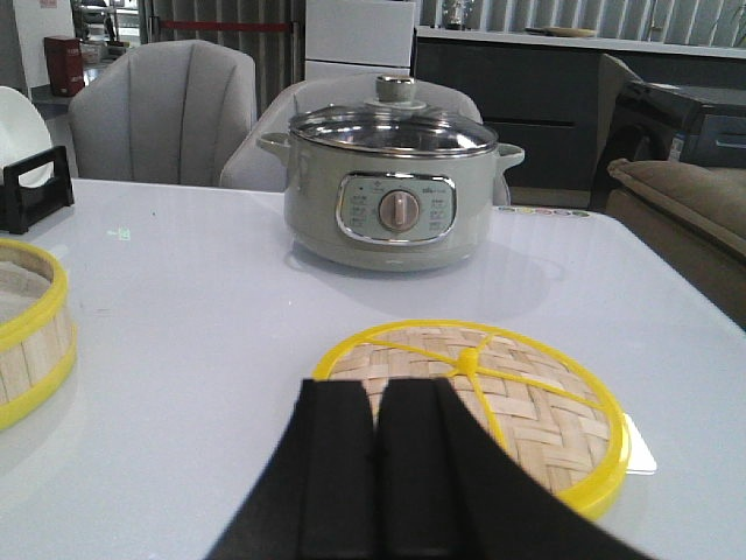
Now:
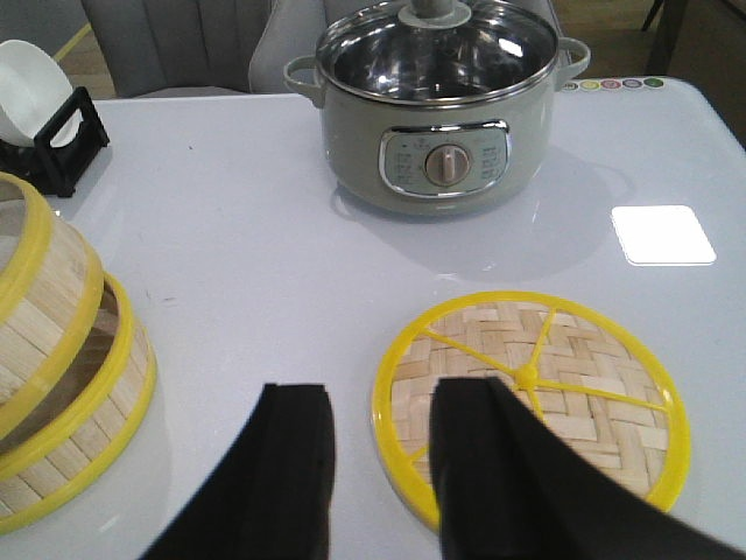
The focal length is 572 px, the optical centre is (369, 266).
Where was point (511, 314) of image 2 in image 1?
[453, 331]
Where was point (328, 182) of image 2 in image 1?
[284, 246]
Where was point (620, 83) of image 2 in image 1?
[552, 211]
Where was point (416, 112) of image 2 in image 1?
[374, 158]
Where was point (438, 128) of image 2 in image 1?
[393, 175]
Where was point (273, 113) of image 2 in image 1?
[238, 201]
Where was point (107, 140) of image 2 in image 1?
[72, 201]
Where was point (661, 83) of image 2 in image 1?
[587, 215]
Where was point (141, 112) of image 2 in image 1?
[111, 189]
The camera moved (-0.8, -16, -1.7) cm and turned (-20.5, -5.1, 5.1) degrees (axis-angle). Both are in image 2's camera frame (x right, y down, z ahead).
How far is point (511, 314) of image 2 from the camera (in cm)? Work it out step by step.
Same point in image 1: (453, 331)
Lens distortion: small
With the camera's turn undone = (453, 331) rotated by (20.5, 5.1, -5.1) degrees = (506, 112)
Parallax in y = 112 - 314 = -202 px
Pixels from centre = 112 - 266 = -154 px
Depth = (focal length * move down - pixels from centre * move ahead) / parallax = (572 * (-16) - (-154) * (-1.7)) / (-202) = (-9152 - 261.8) / (-202) = -9413.8 / (-202) = 46.6 cm
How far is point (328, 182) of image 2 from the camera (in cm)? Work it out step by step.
Same point in image 1: (284, 246)
Lens distortion: small
With the camera's turn undone = (284, 246) rotated by (20.5, 5.1, -5.1) degrees = (320, 37)
Parallax in y = 37 - 182 = -145 px
Pixels from centre = 37 - 266 = -229 px
Depth = (focal length * move down - pixels from centre * move ahead) / parallax = (572 * (-16) - (-229) * (-1.7)) / (-145) = (-9152 - 389.3) / (-145) = -9541.3 / (-145) = 65.8 cm
